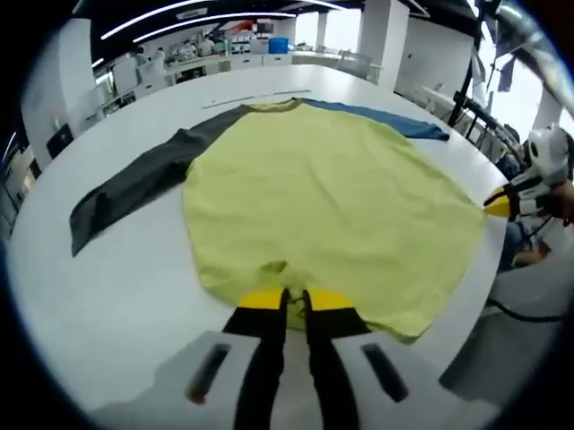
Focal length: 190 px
Q: Where along the depth axis is point (291, 306), counting from the camera? Give it in cm. Digits only.
A: 11.5
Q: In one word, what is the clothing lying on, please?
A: Table
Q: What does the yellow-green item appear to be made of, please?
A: Soft fabric
Q: Which is the far one, point (312, 241) or the dark grey sleeve at (134, 183)?
A: dark grey sleeve at (134, 183)
Q: Along the viewing direction, how far away is the shirt at (323, 197)? Give it in cm. Digits only.
A: 18.7
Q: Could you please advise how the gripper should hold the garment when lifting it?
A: Pinch the fabric edge gently
Q: Along the camera's depth axis, how much farther is point (361, 80) than point (154, 286)? Give it in cm. Digits only.
A: 56.4
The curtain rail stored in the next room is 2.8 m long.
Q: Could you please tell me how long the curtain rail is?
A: 2.8 m
